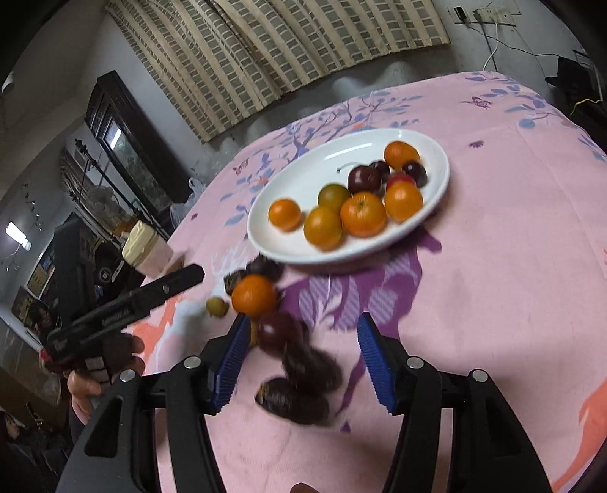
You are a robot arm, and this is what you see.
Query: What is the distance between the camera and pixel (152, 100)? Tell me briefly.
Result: Approximately 1064 millimetres.
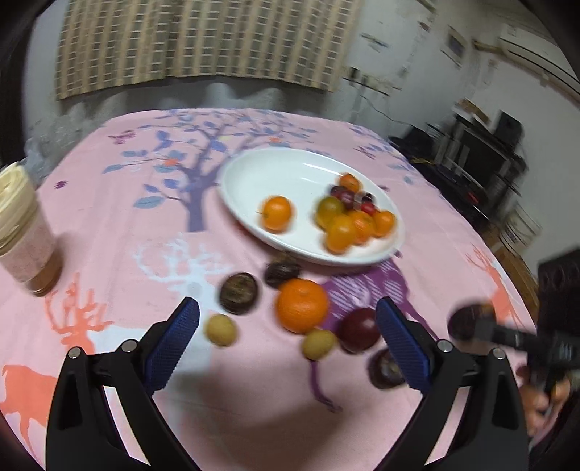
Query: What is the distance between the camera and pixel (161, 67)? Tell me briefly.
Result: Approximately 562 millimetres.
